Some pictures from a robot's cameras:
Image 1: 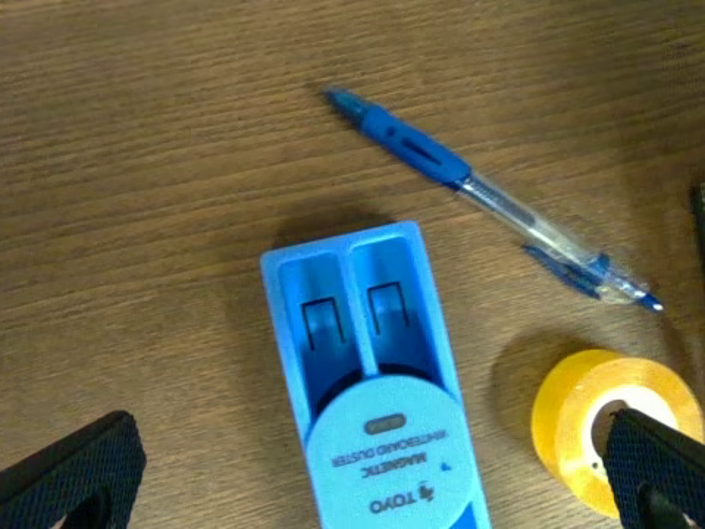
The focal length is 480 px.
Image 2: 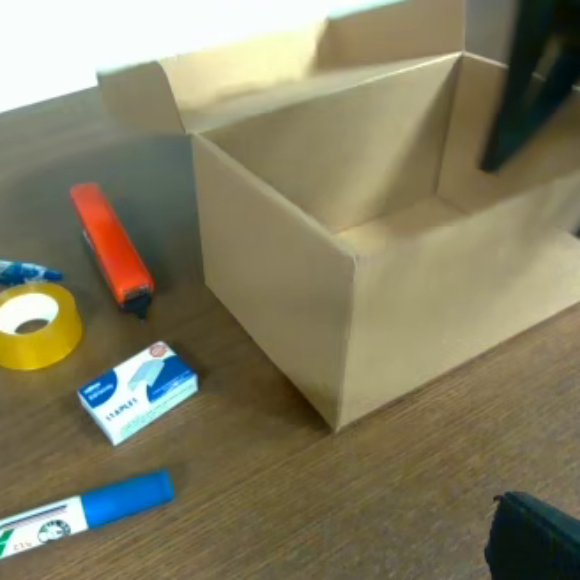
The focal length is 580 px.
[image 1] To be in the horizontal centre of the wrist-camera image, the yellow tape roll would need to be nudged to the left.
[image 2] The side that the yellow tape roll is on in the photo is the left.
